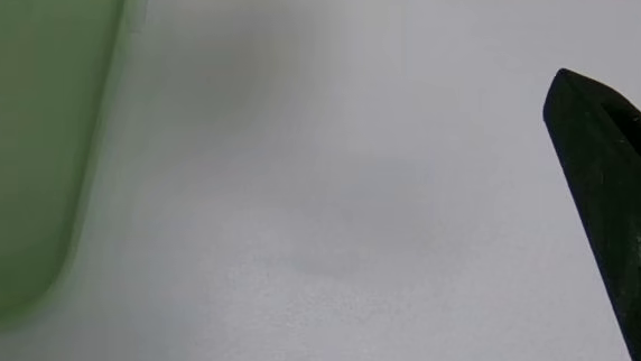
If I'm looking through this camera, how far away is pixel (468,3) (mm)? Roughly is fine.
271 millimetres
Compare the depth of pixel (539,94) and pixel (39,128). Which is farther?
pixel (539,94)
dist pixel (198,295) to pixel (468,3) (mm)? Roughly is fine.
142 millimetres
